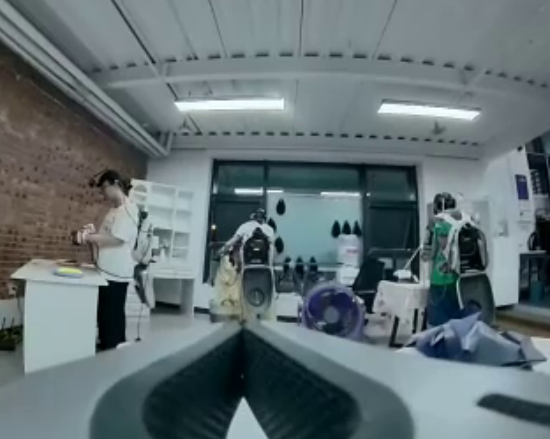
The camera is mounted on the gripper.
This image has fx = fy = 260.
**Question:** Judging from the image, how far is the red brick wall seen at (7, 170) from the surface at (104, 71) (m)? A rough figure will do.
**Answer:** 1.5 m

**Question:** Could you estimate how far the surface at (104, 71) is from the camera (m)? A rough figure will do.
**Answer:** 2.3 m

**Question:** Could you estimate how far the red brick wall seen at (7, 170) is from the camera (m)? A rough figure will do.
**Answer:** 1.6 m

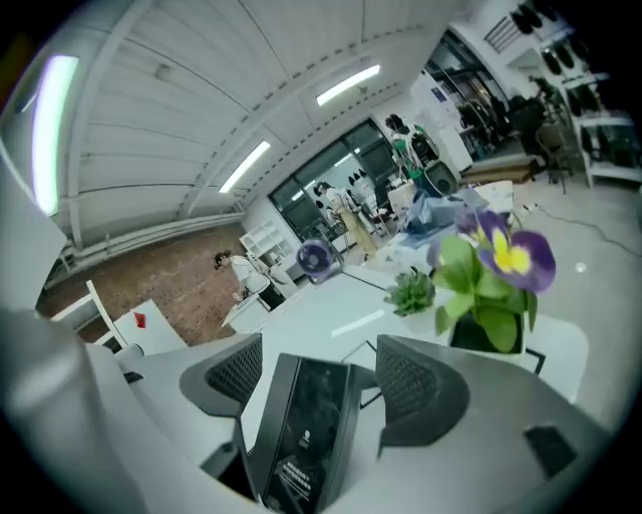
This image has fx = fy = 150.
**Question:** Judging from the image, how far is the surface at (228, 163) from the surface at (375, 194) (m)? A rough figure will do.
**Answer:** 2.9 m

**Question:** Could you estimate how far the surface at (228, 163) is from the camera (m)? A rough figure will do.
**Answer:** 2.2 m

**Question:** Could you estimate how far the surface at (366, 331) is from the camera (m)? A rough figure will do.
**Answer:** 0.3 m

